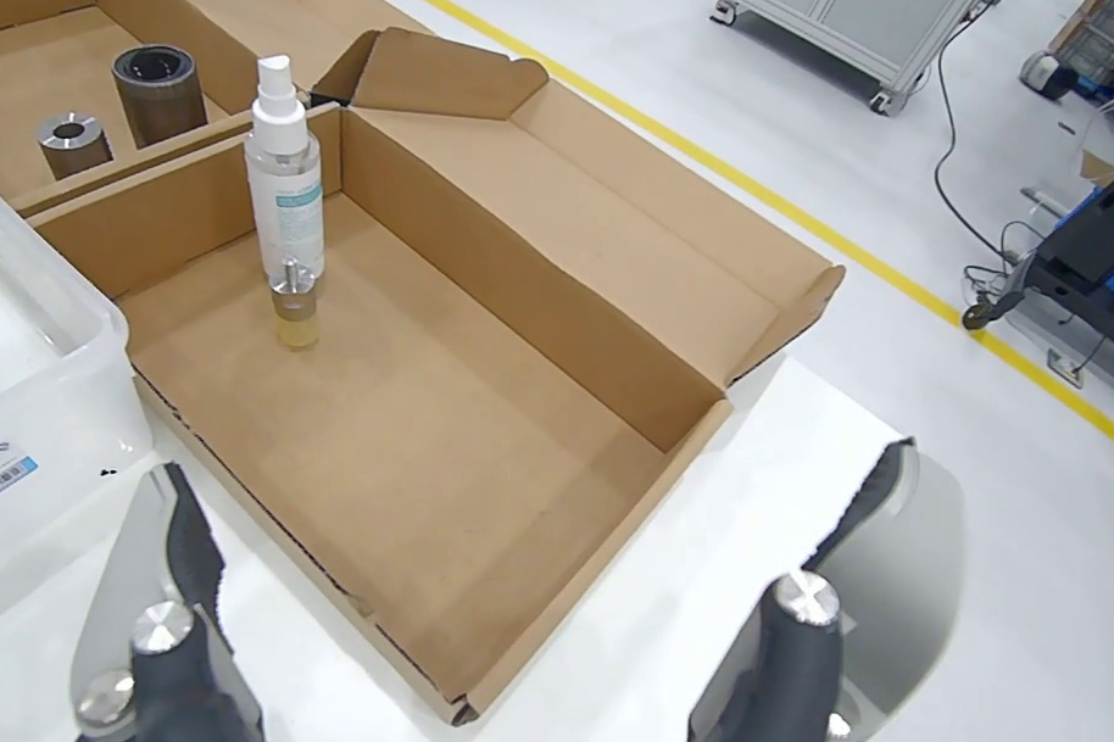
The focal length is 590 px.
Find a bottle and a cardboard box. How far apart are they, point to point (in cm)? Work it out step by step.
Bottle: pixel (283, 156), depth ≈ 30.9 cm
Cardboard box: pixel (544, 308), depth ≈ 38.3 cm
Difference across the image ≈ 15.9 cm
Depth difference = 38.3 - 30.9 = 7.4 cm
Total distance = √(difference across the image² + depth difference²) = √(15.9² + 7.4²) = 17.5 cm
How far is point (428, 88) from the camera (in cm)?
44.4
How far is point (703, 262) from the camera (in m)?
0.492
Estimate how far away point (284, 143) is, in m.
0.305
